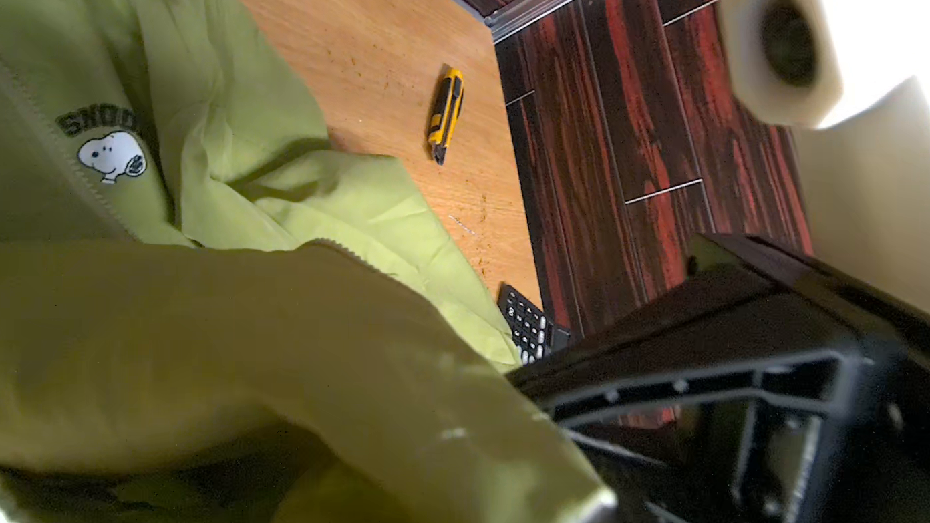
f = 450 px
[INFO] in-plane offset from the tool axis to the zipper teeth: 237 mm left, then 53 mm up
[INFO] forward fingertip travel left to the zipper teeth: 172 mm
